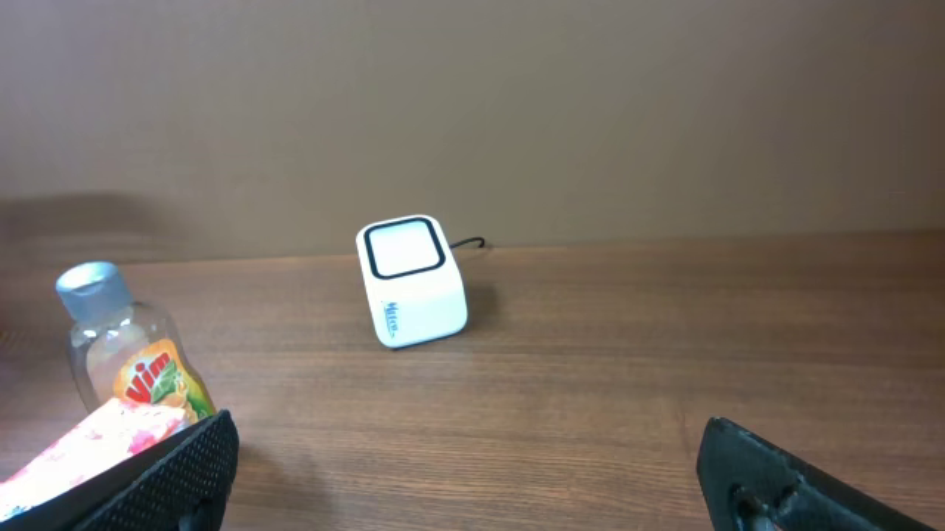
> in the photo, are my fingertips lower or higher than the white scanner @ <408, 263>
The fingertips are lower in the photo.
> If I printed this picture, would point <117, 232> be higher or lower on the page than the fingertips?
In the picture, point <117, 232> appears higher than the fingertips.
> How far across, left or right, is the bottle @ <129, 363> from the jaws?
20.5cm left, approximately.
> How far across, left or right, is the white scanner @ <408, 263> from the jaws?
6.0cm left, approximately.
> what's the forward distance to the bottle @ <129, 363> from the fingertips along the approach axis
That'd be 16.1cm.
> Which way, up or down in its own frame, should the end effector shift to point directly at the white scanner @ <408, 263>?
Go down.
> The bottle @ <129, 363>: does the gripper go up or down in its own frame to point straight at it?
You'd move down.
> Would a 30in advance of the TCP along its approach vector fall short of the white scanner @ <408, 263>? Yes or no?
no
